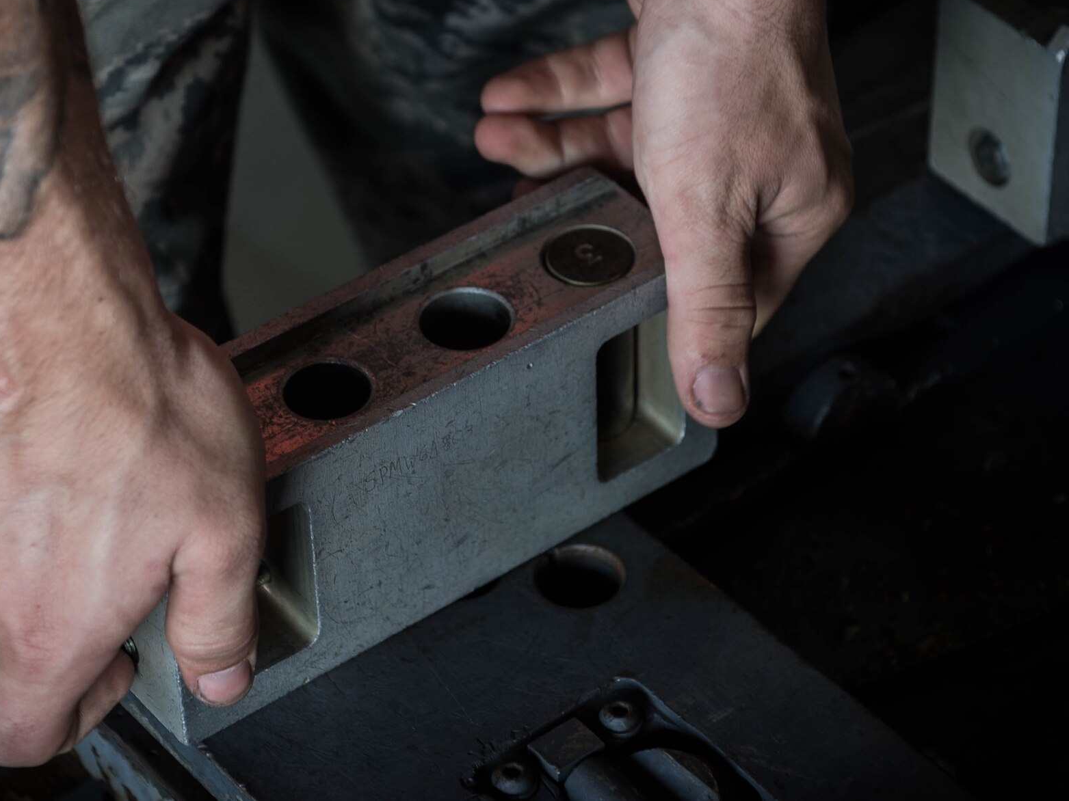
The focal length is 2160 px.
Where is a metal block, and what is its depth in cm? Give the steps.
Location: (445, 430)
Endpoints: (150, 713), (650, 233)
Span in pixels = √((650 − 150)² + (713 − 233)²) = 693 px
Real span ≈ 18.8 cm
Distance = focal length × real span ÷ span in pixels = 2160 × 18.8 ÷ 693 = 58.6 cm
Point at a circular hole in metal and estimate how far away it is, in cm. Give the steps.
Location: (579, 576)
Endpoints: (533, 579), (626, 575)
Span in pixels = √((626 − 533)² + (579 − 575)²) = 93 px
Real span ≈ 2.7 cm
Distance = focal length × real span ÷ span in pixels = 2160 × 2.7 ÷ 93 = 62.7 cm
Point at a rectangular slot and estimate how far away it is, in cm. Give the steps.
Location: (286, 588)
Endpoints: (280, 661), (293, 505)
Span in pixels = √((293 − 280)² + (661 − 505)²) = 157 px
Real span ≈ 4.2 cm
Distance = focal length × real span ÷ span in pixels = 2160 × 4.2 ÷ 157 = 57.8 cm
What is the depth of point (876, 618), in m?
0.639
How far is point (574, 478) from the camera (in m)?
0.610
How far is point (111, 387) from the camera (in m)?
0.508
